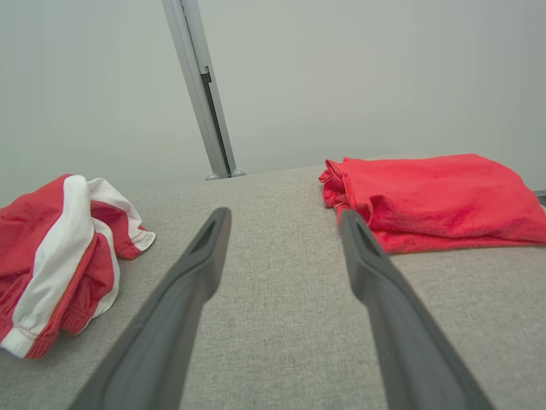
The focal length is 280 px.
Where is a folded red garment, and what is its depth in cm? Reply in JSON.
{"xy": [438, 193], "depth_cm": 27.1}
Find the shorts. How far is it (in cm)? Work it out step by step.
Position in the image: (11, 251)
Edge pixels: (9, 205), (77, 333)
Size in pixels = √((77 - 9)² + (333 - 205)²) = 145 px
Real size ≈ 11.3 cm
Distance from the camera = focal length × real size / size in pixels = 280 × 11.3 / 145 = 21.8 cm
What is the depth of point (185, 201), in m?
0.381
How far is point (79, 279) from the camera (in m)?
0.198
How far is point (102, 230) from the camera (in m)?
0.233
